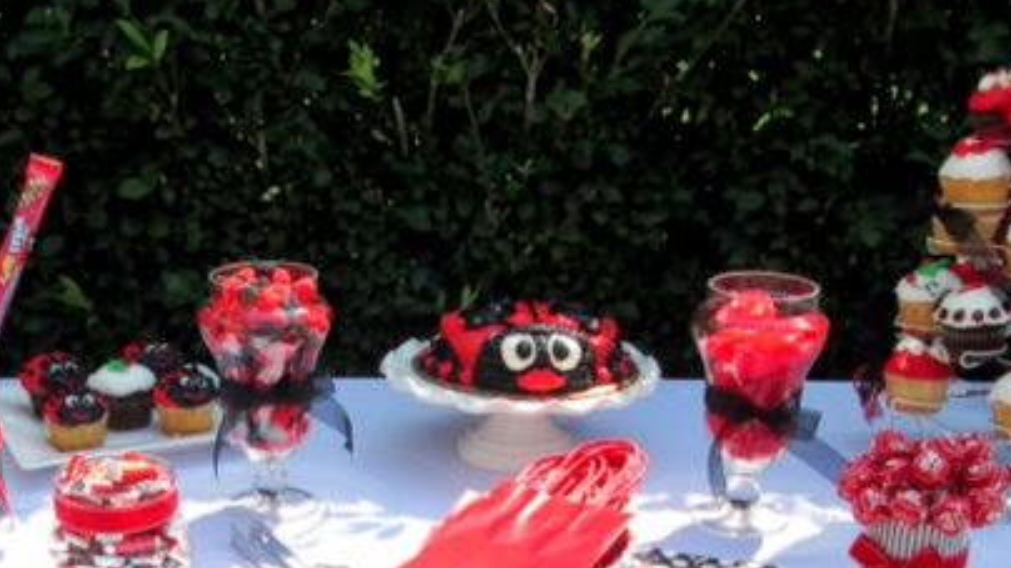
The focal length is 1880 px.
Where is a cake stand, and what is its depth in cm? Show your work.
Location: (511, 414)
Opposite edges: (386, 379), (649, 391)
Apparent span = √((649 − 386)² + (391 − 379)²) = 263 px
True span ≈ 27.8 cm
Distance from the camera = focal length × true span / apparent span = 1880 × 27.8 / 263 = 198.7 cm
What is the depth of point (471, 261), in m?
2.487
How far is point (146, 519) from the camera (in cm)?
162.3
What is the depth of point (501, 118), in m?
2.414
